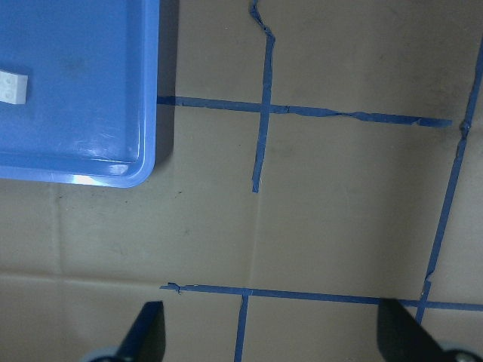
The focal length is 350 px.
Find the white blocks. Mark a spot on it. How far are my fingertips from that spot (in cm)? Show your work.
Where the fingertips would meet: pixel (268, 307), depth ≈ 16.0 cm
White blocks: pixel (14, 86), depth ≈ 38.3 cm
Ahead = object depth − fingertip depth = 38.3 − 16.0 = 22.3 cm
Right of the fingertips ≈ -26.2 cm
Down from the fingertips ≈ -16.2 cm
Total distance = √(ahead² + right² + down²) = √(22.3² + (-26.2)² + (-16.2)²) = 38.0 cm
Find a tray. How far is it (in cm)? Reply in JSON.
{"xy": [75, 170], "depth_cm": 40.1}
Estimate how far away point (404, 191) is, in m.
0.433
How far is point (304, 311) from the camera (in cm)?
47.5
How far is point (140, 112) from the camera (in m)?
0.407
